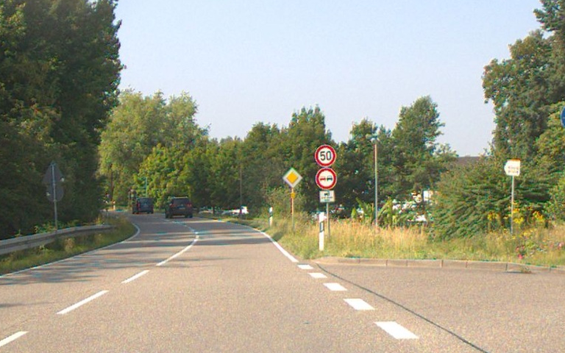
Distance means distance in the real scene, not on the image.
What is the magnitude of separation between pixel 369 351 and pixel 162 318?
163 inches

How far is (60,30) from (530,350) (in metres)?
61.5

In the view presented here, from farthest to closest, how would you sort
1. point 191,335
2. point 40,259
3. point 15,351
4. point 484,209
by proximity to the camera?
point 484,209 > point 40,259 > point 191,335 > point 15,351

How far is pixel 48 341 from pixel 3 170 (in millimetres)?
45796

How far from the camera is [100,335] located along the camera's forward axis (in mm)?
12657

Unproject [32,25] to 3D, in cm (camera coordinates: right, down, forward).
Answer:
(-1475, -847, 6969)

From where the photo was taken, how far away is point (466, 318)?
13233mm

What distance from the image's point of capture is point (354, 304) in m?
15.3

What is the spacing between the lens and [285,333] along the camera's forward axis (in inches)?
483

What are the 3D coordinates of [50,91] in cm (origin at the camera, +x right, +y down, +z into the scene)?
(-1259, -439, 6415)

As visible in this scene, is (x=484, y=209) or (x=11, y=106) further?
(x=11, y=106)

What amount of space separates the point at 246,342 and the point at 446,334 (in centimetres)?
202

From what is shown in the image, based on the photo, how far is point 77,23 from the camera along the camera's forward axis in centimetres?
6910

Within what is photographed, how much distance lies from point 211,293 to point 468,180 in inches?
862

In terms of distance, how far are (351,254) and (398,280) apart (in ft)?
18.4

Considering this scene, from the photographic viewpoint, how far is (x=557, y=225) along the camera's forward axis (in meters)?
32.8

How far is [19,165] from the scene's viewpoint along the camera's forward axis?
5149cm

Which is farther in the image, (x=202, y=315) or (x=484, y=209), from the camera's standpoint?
(x=484, y=209)

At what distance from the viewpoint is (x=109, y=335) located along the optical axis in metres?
12.7

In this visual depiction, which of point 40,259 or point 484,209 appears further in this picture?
point 484,209

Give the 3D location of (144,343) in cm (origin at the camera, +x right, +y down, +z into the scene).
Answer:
(-137, 159, 1178)

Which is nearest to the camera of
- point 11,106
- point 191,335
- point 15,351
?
point 15,351

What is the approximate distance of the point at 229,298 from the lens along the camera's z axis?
1675 cm
